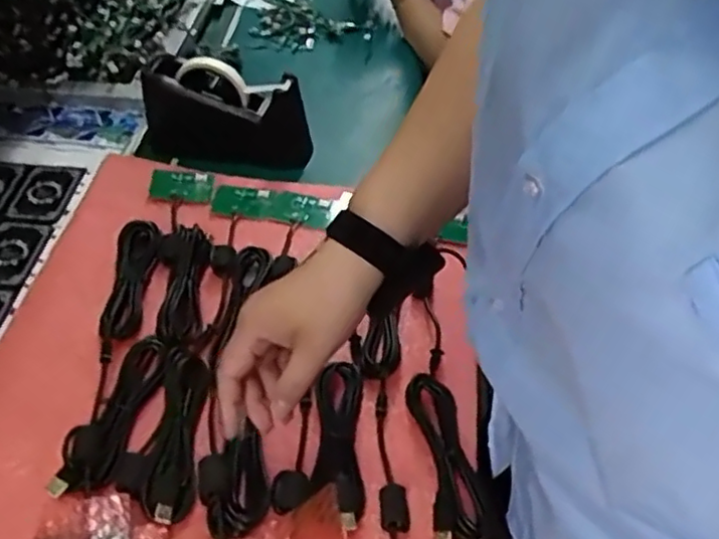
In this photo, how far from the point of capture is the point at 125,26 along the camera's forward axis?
969mm

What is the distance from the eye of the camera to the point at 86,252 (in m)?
0.691

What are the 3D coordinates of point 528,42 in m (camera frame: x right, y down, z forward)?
(0.064, -0.086, 0.253)

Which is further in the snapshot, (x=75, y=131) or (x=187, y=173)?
(x=75, y=131)

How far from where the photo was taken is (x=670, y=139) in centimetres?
20.5

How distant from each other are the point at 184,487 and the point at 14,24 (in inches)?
27.98

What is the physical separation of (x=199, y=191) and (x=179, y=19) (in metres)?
0.392

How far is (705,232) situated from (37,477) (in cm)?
53.0

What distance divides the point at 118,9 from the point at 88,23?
0.232 feet

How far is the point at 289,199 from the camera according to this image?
76.1cm

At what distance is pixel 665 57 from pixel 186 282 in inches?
20.68

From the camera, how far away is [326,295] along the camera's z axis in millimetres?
444

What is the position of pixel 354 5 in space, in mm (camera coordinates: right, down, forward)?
(-9, -445, 1124)

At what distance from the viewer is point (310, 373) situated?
0.438 m

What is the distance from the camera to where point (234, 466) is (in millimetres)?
522

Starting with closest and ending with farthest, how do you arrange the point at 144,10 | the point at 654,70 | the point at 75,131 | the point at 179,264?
1. the point at 654,70
2. the point at 179,264
3. the point at 75,131
4. the point at 144,10

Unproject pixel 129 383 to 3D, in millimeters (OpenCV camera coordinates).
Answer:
(-201, 100, 583)

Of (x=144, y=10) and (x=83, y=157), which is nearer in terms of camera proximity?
(x=83, y=157)

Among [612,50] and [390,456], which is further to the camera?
[390,456]

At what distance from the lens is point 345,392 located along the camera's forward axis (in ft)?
1.933

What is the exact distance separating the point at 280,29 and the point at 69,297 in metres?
0.599

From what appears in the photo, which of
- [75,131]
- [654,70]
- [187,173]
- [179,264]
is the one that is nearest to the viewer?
[654,70]

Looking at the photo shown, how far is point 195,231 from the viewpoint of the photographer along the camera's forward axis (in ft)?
2.288
